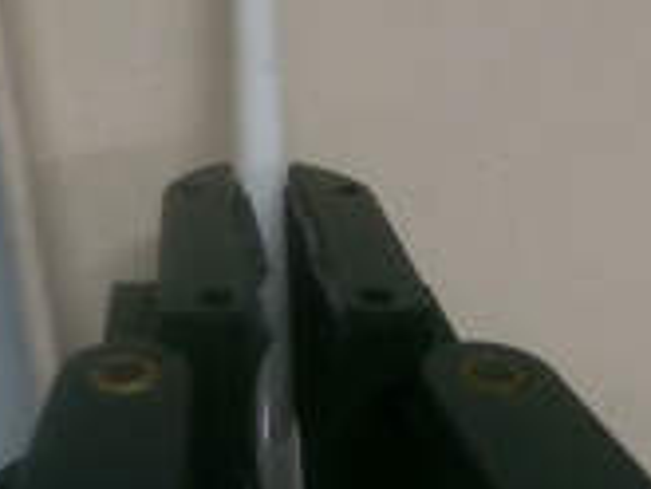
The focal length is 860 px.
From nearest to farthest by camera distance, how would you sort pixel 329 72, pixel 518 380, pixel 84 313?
pixel 518 380
pixel 84 313
pixel 329 72

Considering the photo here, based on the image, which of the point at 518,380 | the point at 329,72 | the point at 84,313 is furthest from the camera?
the point at 329,72

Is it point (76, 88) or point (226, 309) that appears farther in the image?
point (76, 88)

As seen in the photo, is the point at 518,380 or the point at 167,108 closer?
the point at 518,380

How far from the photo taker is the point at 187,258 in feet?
0.270

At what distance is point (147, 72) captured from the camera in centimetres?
11.8

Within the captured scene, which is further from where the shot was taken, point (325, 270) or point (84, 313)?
point (84, 313)

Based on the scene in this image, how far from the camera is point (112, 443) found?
0.200ft

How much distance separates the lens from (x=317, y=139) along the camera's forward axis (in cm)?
12.2

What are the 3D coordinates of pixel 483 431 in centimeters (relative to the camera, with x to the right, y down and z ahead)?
(1.1, 1.4, 6.7)

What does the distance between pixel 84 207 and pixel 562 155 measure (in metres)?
0.079

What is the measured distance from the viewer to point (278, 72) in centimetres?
12.4

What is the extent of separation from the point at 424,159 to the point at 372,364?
0.062 meters

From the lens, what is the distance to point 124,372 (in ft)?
0.226

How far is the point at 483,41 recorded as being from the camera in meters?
0.145

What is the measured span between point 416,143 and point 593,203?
3.2cm

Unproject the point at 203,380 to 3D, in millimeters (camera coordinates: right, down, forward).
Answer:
(-11, 12, 76)

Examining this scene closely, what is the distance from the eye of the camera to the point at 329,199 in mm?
94

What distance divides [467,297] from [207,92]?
4.8 cm

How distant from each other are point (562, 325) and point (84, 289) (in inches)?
2.84

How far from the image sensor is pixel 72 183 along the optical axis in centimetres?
10.8

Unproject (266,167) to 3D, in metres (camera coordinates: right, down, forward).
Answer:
(-0.007, -0.009, 0.101)
